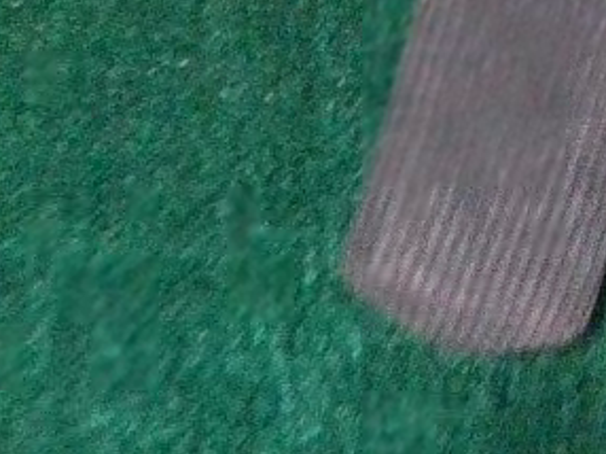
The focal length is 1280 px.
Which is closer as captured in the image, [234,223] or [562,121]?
[562,121]

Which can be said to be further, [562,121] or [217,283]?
[217,283]

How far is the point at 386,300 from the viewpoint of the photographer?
0.957 ft

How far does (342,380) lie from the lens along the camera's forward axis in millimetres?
316

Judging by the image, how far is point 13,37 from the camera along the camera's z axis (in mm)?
317

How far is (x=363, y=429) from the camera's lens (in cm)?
31.7

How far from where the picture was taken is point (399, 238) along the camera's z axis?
0.288 meters

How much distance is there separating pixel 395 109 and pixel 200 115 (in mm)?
54

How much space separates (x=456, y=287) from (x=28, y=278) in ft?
0.352

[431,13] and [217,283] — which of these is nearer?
[431,13]

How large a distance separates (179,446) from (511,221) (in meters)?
0.100

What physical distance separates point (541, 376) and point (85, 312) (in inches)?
4.41

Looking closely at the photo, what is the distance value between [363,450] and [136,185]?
0.085 metres

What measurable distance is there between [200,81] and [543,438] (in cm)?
11.9

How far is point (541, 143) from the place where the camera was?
284 mm

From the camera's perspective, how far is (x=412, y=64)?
0.935 feet

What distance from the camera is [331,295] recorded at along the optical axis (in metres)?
0.315

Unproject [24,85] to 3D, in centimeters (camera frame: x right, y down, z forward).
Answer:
(-6.9, -3.5, 31.7)

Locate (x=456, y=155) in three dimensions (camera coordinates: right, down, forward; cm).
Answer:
(3.4, -1.6, 28.5)

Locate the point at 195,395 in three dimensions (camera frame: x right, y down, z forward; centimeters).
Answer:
(-2.6, 4.2, 31.8)

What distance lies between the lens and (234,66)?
1.030ft
